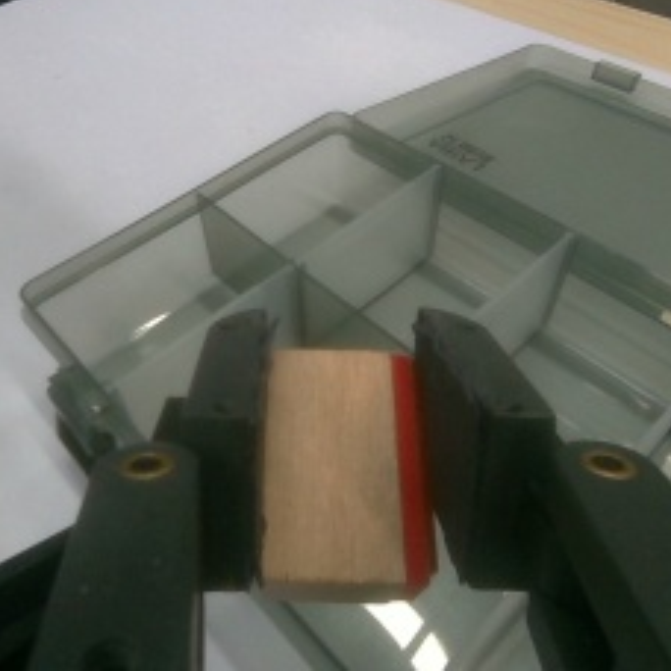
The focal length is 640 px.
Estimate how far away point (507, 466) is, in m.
0.073
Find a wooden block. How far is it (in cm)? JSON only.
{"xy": [348, 516], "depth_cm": 8.3}
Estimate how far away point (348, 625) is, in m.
0.159
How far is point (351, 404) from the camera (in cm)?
9.2
